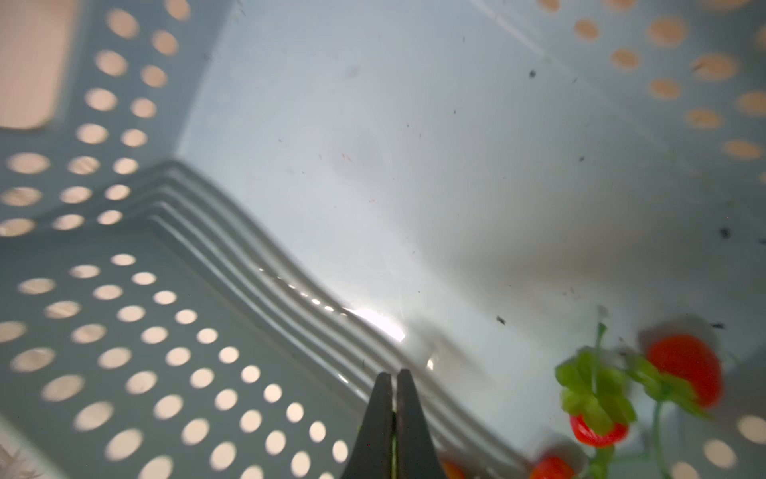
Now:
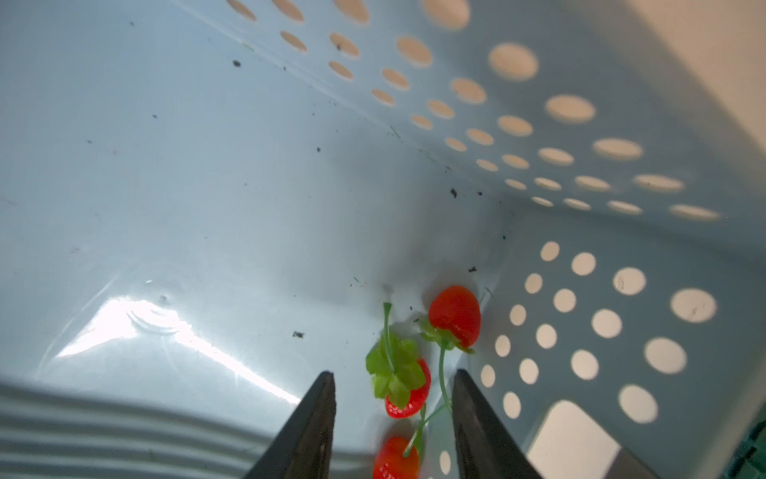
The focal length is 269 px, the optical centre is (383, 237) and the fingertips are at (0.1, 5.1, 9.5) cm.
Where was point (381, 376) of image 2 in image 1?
[575, 393]
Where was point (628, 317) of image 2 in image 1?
out of view
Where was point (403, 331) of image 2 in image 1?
[605, 359]
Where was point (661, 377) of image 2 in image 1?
out of view
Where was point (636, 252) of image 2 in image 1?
out of view
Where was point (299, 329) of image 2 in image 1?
[500, 315]
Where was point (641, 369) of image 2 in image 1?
out of view
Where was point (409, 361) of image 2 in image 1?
[615, 391]
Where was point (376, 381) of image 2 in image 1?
[567, 394]
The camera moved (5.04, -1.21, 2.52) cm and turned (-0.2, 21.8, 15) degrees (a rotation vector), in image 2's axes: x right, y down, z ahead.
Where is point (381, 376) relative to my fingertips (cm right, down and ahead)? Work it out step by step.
Same point in image 1: (575, 393)
Lens distortion: small
Without the rotation = (575, 393) rotated by (0.2, -21.8, -15) degrees = (475, 331)
Parallax in x = 475 - 381 = 94 px
Pixels from centre = 475 - 383 = 92 px
Depth = (focal length × move right - pixels from centre × move ahead) / parallax = (269 × 5.04 - 92 × 2.52) / 94 = (1355.76 - 231.84) / 94 = 1123.92 / 94 = 12.0 cm
Right of the camera ≈ -0.1 cm
Down from the camera ≈ 5.8 cm
Offset = (right, down, depth) - fingertips = (-0.1, 5.8, 12.0) - (0.1, 5.1, 9.5) = (-0.2, 0.7, 2.5) cm
Between the fingers? no
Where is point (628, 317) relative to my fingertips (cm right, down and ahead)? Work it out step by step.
Same point in image 1: out of view, so can't triangulate
Estimated depth ≈ 9.0 cm
Right of the camera ≈ 8.2 cm
Down from the camera ≈ 2.5 cm
Offset = (right, down, depth) - fingertips = (8.2, 2.5, 9.0) - (0.1, 5.1, 9.5) = (8.1, -2.6, -0.5) cm
Between the fingers? no
